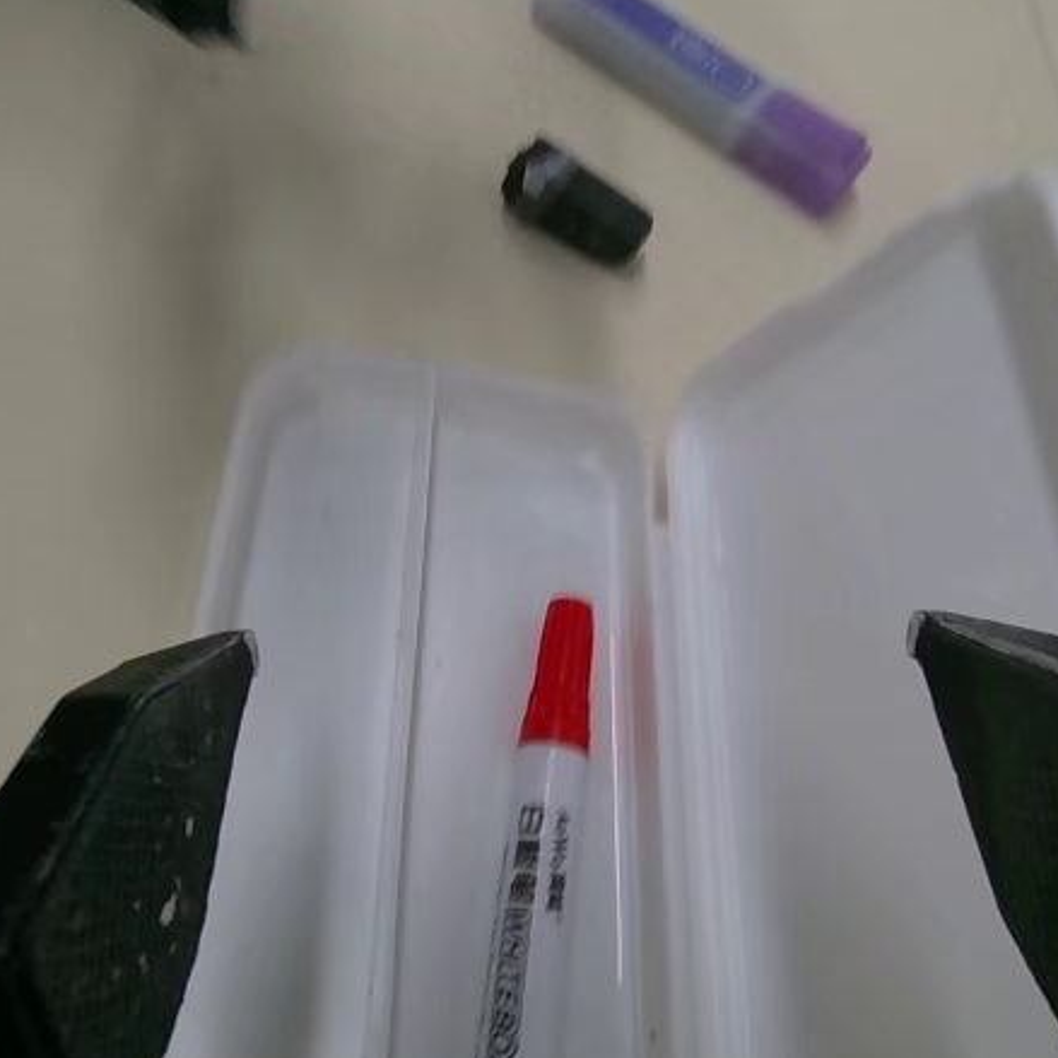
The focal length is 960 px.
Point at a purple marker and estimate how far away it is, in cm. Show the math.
Pixel: (784, 140)
Edge pixels: (675, 117), (719, 48)
Span in the image = sqrt((719 - 675)**2 + (117 - 48)**2) = 82 px
Real span ~ 2.4 cm
Depth = focal length * real span / span in the image = 960 * 2.4 / 82 = 28.1 cm
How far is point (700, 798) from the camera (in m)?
0.178
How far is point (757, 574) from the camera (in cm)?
18.0
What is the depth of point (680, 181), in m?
0.274
